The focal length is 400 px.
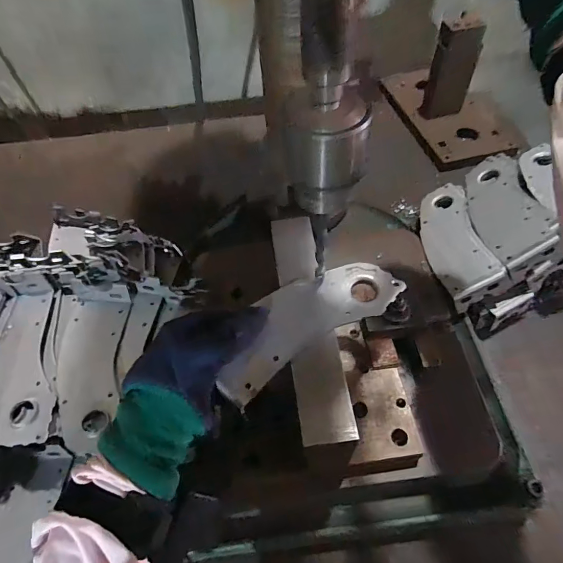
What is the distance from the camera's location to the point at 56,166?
0.747 meters

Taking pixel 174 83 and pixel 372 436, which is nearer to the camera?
pixel 372 436

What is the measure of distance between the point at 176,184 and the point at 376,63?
0.794 m

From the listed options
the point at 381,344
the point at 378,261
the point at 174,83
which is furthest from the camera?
the point at 174,83

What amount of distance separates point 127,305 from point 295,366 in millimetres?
243

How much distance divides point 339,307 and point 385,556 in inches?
10.42

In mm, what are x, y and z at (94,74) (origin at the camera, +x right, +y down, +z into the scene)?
(-516, -573, 1116)

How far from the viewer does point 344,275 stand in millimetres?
356

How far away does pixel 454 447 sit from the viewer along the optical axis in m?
0.411

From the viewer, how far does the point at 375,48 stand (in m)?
1.143

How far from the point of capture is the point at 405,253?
20.67 inches

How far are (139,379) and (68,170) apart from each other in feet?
2.001

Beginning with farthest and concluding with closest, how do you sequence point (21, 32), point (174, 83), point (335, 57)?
point (174, 83) > point (21, 32) > point (335, 57)

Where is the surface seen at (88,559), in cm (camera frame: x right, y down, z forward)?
(-11.1, 16.0, 23.2)

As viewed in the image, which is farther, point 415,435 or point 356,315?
point 415,435

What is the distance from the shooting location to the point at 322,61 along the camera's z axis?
191mm

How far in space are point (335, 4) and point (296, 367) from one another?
9.10 inches

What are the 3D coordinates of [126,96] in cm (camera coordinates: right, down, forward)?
(-44.9, -53.9, 117.4)

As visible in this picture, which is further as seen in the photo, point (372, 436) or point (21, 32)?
point (21, 32)

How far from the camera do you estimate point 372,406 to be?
0.387 metres

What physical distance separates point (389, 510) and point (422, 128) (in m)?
0.634

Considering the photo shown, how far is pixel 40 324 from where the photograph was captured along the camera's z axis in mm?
426

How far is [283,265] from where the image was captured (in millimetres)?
372
